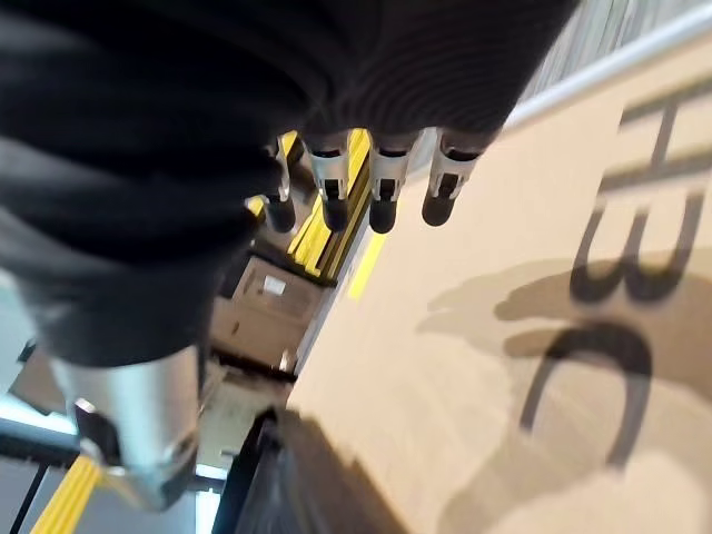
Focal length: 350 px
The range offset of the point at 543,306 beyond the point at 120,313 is 11.1 cm.
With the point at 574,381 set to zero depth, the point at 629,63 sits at 3.9 cm.
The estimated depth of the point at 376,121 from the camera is 8.6 cm.
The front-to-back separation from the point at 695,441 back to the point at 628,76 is 7.8 cm.
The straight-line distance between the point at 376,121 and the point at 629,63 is 19.4 cm.
